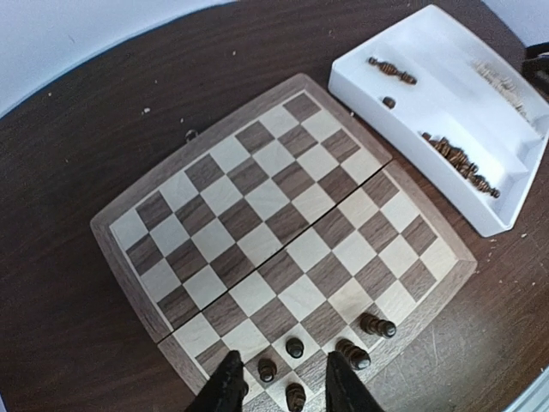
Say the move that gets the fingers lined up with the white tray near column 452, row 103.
Right by 21.3 cm and up by 8.9 cm
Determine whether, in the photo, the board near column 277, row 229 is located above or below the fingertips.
Above
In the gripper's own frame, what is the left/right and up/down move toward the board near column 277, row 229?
Left by 0.7 cm and down by 3.0 cm
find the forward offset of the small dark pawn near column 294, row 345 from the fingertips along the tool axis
9.5 cm
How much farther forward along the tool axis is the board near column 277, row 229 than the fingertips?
16.4 cm
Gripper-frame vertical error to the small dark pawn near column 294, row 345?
Down by 10.2 cm
